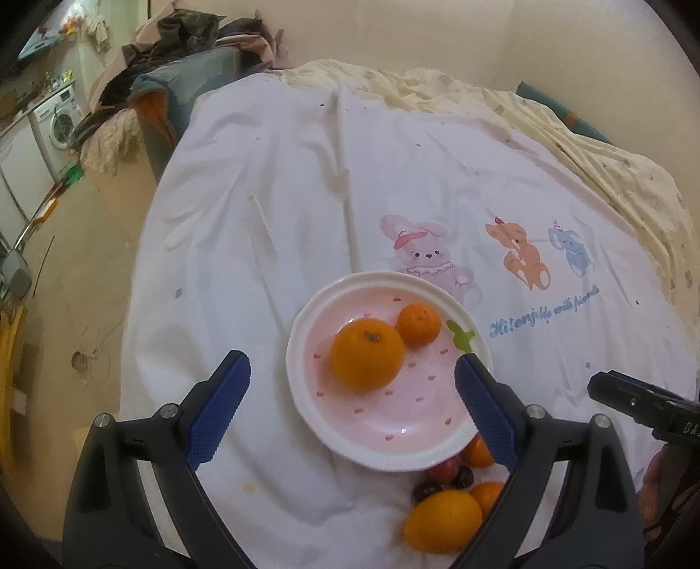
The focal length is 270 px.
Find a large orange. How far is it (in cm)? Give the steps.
Location: (368, 348)
Opposite edges: (343, 382), (390, 326)
Span in pixels = √((390 - 343)² + (382 - 326)²) = 73 px
Physical span ≈ 6.0 cm
Depth = focal length · physical span / span in pixels = 270 · 6.0 / 73 = 22.2 cm
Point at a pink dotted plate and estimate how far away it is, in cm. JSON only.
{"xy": [414, 423], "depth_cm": 21.5}
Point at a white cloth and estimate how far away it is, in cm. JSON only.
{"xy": [285, 190], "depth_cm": 34.8}
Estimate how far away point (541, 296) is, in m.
0.317
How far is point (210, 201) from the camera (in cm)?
29.6
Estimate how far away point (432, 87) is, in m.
0.798
